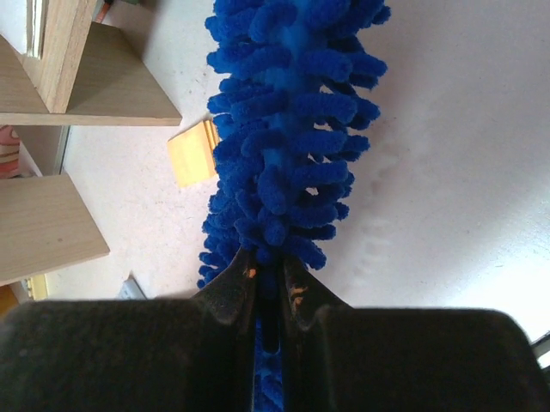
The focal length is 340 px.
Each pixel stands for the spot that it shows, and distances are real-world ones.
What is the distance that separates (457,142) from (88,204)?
0.485 m

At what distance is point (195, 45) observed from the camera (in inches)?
12.46

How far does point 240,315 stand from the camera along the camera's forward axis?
70 millimetres

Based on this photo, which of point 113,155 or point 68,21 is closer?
point 68,21

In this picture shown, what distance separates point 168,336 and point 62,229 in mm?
516

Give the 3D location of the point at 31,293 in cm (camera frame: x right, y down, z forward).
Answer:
(-47.6, 16.6, 66.2)

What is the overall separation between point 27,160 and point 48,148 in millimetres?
128

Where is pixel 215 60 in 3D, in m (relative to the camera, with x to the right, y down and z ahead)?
(-0.023, -0.058, 0.131)

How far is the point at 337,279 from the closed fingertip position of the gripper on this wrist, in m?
0.140

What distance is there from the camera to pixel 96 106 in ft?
0.926

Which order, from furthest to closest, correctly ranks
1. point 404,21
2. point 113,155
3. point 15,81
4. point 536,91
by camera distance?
point 113,155 > point 15,81 > point 404,21 > point 536,91

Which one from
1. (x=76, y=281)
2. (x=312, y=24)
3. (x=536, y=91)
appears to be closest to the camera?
(x=312, y=24)

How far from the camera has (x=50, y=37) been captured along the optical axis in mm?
226

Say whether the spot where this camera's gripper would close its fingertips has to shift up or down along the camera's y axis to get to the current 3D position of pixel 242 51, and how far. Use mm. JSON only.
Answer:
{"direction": "up", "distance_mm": 73}

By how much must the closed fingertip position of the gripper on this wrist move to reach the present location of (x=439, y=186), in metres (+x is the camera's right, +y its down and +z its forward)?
(0.107, -0.032, 0.066)

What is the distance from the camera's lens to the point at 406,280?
0.240m

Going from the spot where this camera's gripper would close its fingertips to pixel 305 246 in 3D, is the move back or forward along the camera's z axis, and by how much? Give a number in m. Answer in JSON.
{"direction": "back", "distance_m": 0.027}

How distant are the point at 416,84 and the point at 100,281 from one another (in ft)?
1.668

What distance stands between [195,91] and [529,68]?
10.30 inches

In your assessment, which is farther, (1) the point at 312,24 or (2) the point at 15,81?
(2) the point at 15,81

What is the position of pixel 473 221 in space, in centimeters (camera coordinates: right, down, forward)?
(12.3, 0.7, 20.8)

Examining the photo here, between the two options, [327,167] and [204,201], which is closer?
[327,167]

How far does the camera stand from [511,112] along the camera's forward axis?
0.614ft

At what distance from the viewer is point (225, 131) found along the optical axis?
0.471ft

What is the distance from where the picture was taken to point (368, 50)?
227 millimetres

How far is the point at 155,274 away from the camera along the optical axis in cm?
42.8
